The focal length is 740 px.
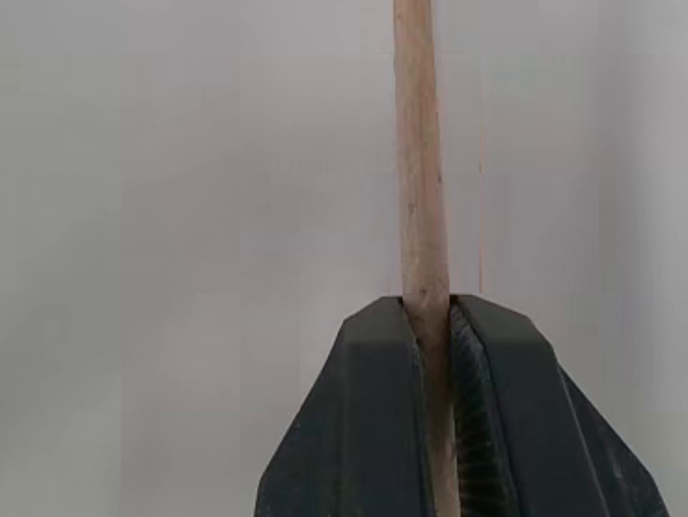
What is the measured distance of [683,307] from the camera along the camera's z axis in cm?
14.2

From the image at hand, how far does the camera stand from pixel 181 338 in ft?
0.412

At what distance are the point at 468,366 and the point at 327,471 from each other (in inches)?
0.84

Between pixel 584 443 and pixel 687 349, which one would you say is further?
pixel 687 349

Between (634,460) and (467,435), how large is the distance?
0.017 meters

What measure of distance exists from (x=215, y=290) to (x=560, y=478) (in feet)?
0.258

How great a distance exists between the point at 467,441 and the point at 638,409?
0.236ft

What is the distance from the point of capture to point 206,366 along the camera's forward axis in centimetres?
12.5

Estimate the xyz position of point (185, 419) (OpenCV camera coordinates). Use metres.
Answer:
(-0.026, 0.026, 0.121)

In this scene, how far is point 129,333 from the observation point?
0.125 metres

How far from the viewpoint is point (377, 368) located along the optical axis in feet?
0.241

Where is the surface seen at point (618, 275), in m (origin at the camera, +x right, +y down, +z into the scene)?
(0.053, 0.003, 0.142)

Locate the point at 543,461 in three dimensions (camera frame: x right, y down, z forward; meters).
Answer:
(0.018, 0.018, 0.064)

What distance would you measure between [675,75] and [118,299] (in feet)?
0.406

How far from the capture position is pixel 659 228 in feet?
0.481

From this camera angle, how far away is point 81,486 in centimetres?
11.7

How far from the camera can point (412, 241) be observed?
12.2 centimetres

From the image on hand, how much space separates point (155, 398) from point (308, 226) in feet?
0.129

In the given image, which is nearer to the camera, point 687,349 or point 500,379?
point 500,379

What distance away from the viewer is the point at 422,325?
0.306ft
